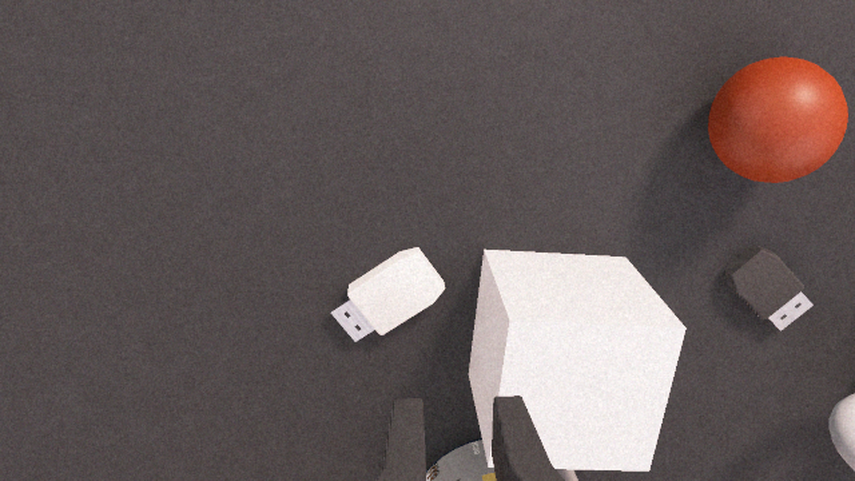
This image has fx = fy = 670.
Question: Is the tool tip left of the cube? Yes or no?
Answer: Yes.

Question: I need the approach-axis distance from the fingertips to the cube.
Answer: 4.0 cm.

Question: In gripper-forward terms, how far away is the ball from the tips?
Answer: 5.8 cm.

Question: hand lined up w/ the plug at (389, 294) to within 4 cm? Yes or no?
Answer: Yes.

Question: Across and up/down, how far is the ball from where the TCP is pointing?
Answer: Right: 9.0 cm; up: 5.4 cm.

Question: For alignment with the plug at (767, 286), what lateral step should the arm take?
Answer: Right: 11.3 cm.

Question: How far are the gripper fingertips from the surface at (754, 44)?
Answer: 15.1 cm.

